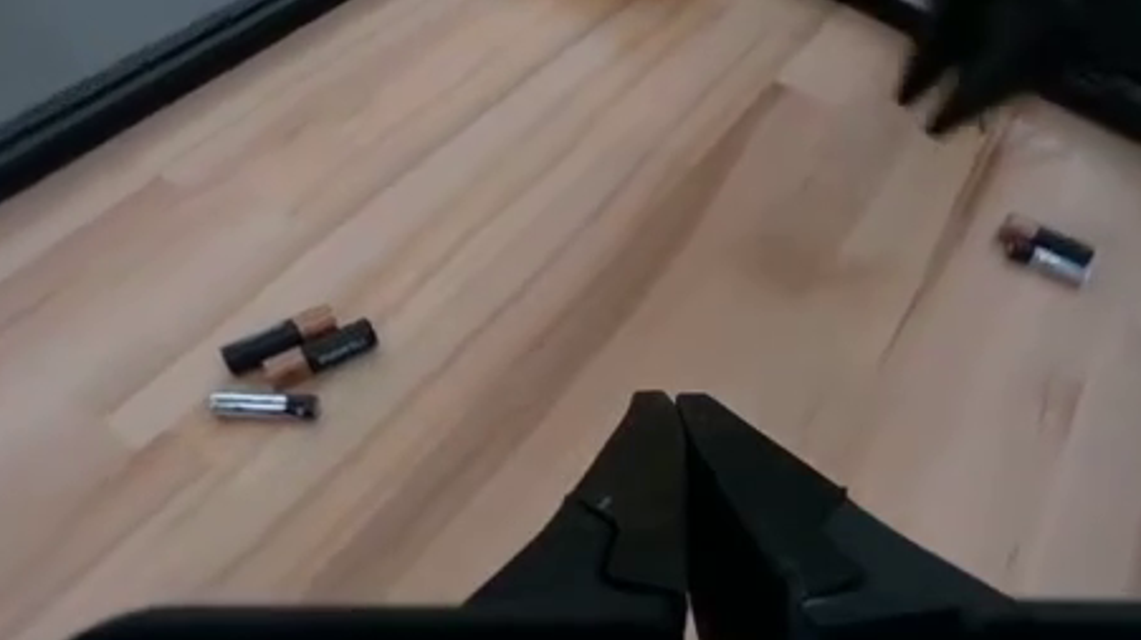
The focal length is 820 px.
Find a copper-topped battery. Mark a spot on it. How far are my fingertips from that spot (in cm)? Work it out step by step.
Where the fingertips would meet: at (676, 429), depth ≈ 11.0 cm
Copper-topped battery: at (309, 325), depth ≈ 36.0 cm
Ahead = object depth - fingertip depth = 36.0 - 11.0 = 25.0 cm
Right of the fingertips ≈ -13.8 cm
Down from the fingertips ≈ -0.2 cm
Distance = √(ahead² + right² + down²) = √(25.0² + (-13.8)² + (-0.2)²) = 28.6 cm
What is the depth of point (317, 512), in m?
0.321
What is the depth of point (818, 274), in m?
0.429
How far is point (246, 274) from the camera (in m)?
0.384
